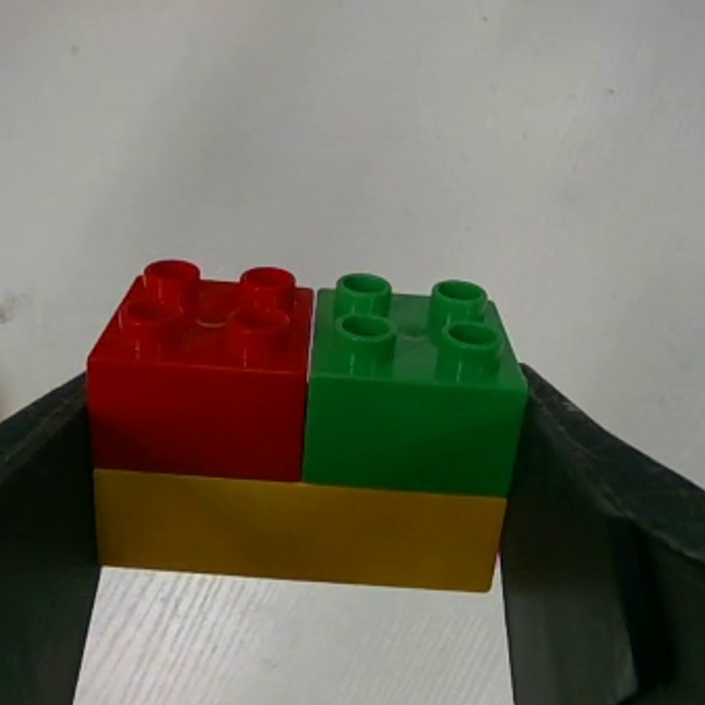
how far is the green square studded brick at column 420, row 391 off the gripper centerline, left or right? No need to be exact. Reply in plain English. Best guess: 0.02 m right.
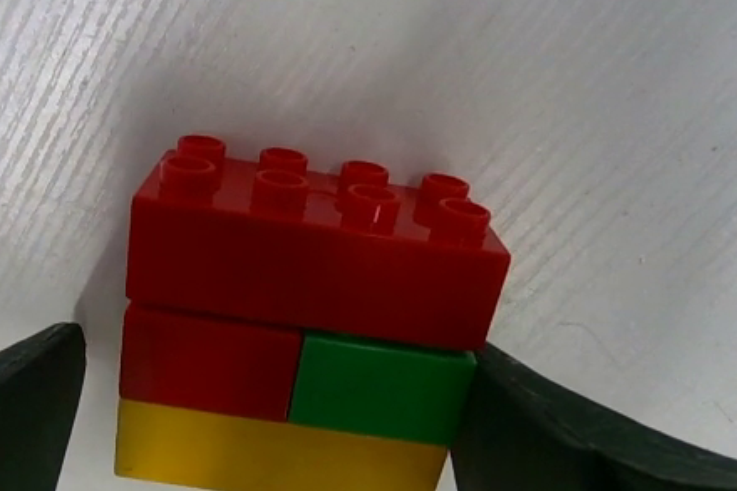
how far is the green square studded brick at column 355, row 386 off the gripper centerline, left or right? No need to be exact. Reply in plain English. Best guess: 0.02 m right.
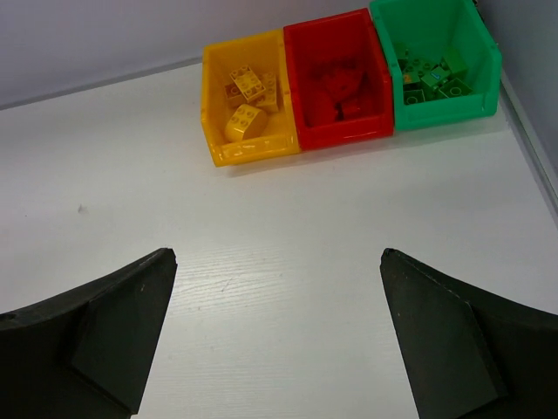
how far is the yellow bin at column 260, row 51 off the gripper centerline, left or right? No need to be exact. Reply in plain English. Best guess: 0.03 m left.
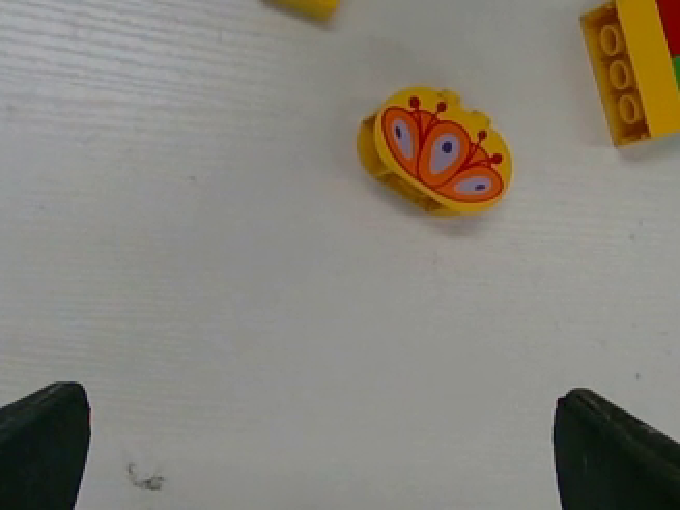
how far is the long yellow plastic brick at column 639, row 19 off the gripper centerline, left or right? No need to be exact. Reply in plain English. Best guess: 0.13 m right.
